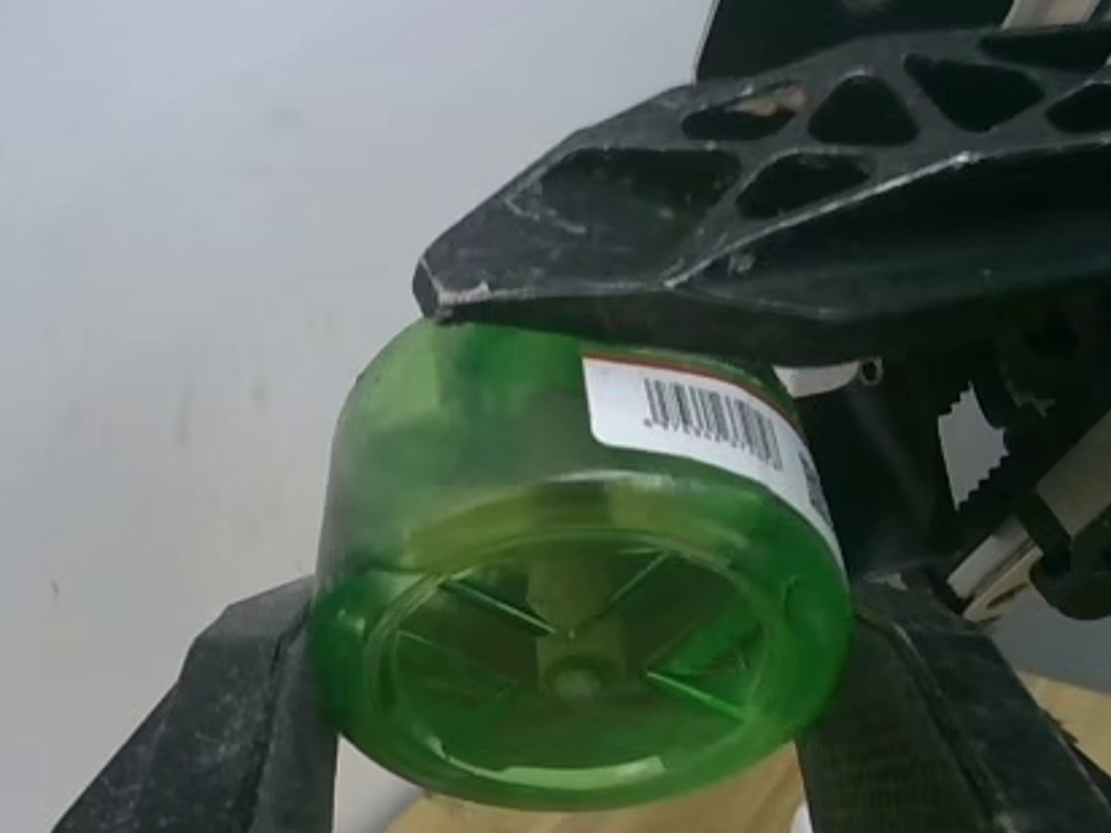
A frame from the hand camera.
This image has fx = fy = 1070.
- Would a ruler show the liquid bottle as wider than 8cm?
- No.
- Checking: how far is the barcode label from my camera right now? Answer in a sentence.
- I'd estimate 8.1cm.
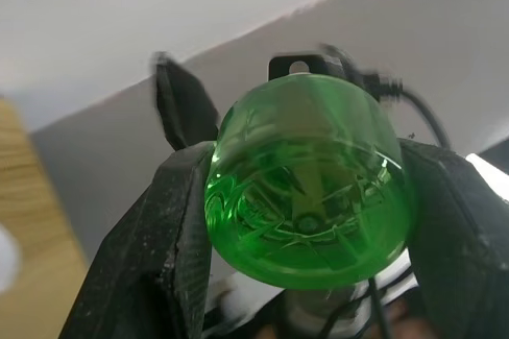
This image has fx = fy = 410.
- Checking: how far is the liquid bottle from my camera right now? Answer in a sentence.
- I'd estimate 7.9cm.
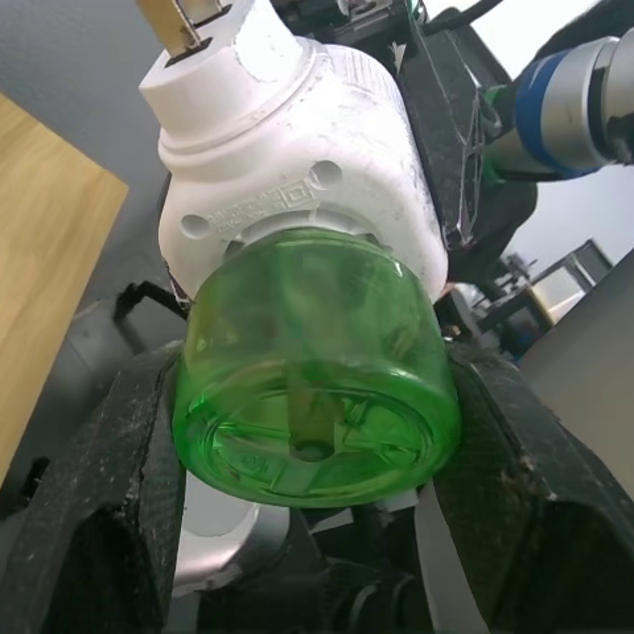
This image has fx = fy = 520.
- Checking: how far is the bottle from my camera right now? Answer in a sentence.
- I'd estimate 6.7cm.
